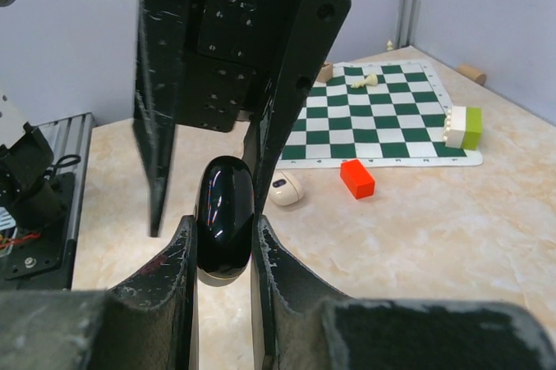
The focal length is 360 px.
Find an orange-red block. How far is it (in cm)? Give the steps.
Position in the image: (356, 177)
Edges: (344, 162), (370, 195)
Span in the image = √((370 - 344)² + (195 - 162)²) = 42 px
Actual span ≈ 5.5 cm
Distance from the camera = focal length × actual span / span in the image = 360 × 5.5 / 42 = 47.1 cm
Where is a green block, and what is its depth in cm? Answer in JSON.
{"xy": [473, 130], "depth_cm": 48.7}
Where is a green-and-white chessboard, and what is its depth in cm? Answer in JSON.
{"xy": [374, 124], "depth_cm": 58.0}
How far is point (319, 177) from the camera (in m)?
0.51
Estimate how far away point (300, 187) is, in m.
0.47
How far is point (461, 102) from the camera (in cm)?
59.3
